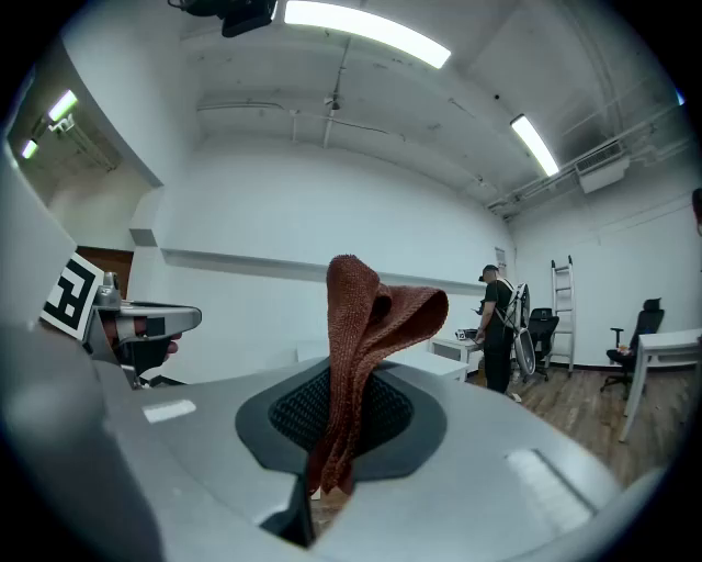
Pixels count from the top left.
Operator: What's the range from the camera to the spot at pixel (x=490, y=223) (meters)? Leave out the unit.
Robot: 2.523
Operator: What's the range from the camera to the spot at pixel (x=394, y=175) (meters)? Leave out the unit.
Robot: 1.971
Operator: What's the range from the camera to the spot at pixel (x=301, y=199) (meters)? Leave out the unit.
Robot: 1.564
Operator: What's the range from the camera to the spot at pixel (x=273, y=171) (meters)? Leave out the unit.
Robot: 1.526
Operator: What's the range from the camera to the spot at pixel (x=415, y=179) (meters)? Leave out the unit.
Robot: 2.073
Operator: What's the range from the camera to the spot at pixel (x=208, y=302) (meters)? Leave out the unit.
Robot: 1.281
